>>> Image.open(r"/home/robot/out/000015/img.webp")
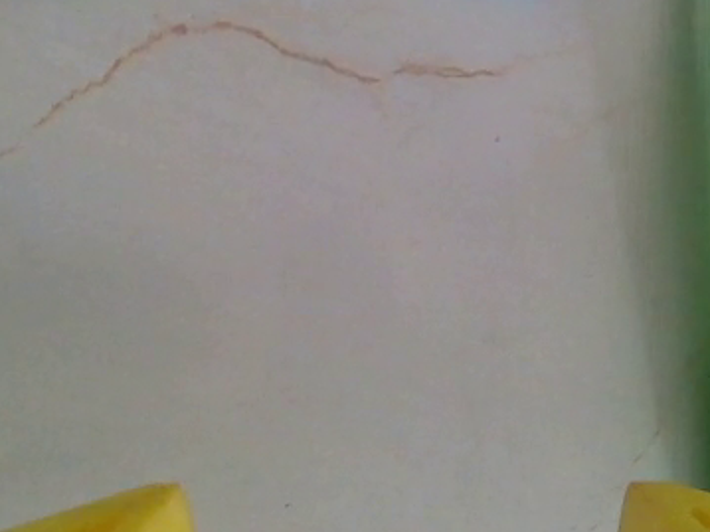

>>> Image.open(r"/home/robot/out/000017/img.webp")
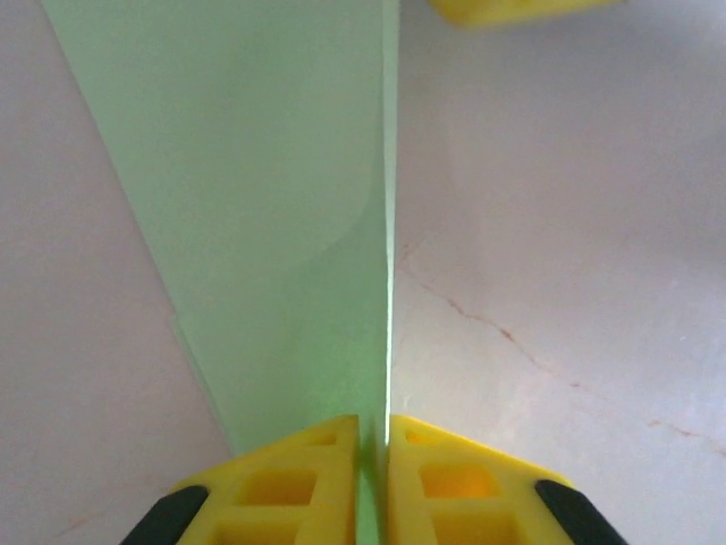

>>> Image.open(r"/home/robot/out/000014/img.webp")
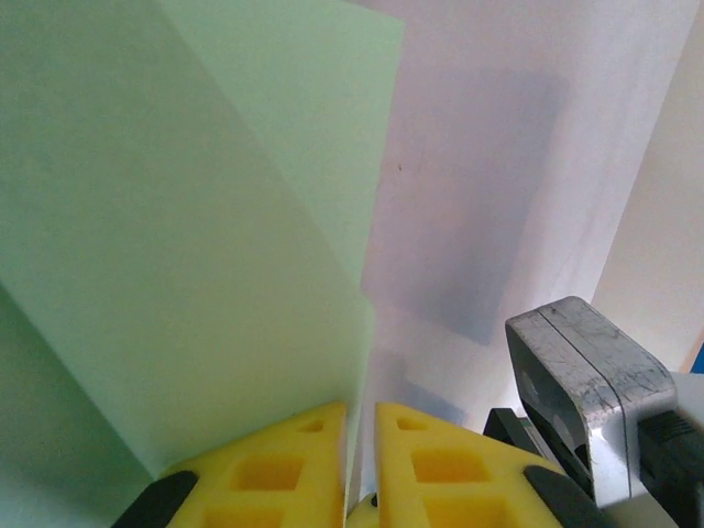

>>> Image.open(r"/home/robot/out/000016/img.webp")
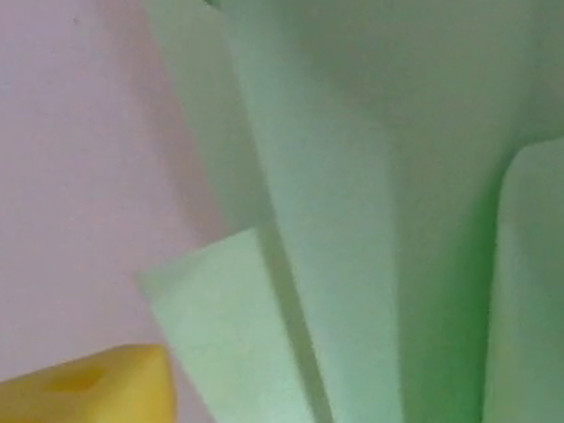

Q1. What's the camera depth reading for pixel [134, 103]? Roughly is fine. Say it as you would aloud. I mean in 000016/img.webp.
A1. Twelve centimetres.

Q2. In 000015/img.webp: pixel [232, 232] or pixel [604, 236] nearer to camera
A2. Pixel [232, 232].

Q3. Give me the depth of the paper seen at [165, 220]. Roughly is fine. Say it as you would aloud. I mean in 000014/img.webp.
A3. Six centimetres.

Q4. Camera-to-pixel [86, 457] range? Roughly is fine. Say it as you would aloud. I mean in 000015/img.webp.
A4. Thirteen centimetres.

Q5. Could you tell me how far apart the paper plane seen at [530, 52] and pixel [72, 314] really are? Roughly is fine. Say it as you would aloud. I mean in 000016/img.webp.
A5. Nine centimetres.

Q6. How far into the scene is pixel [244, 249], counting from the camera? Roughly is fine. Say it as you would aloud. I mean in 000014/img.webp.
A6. Seven centimetres.

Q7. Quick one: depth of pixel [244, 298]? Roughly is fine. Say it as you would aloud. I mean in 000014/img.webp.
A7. Eight centimetres.

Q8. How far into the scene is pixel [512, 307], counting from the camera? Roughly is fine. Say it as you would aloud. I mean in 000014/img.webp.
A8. Twenty-three centimetres.

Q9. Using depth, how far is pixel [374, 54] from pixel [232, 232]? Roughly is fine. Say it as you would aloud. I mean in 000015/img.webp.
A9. Four centimetres.

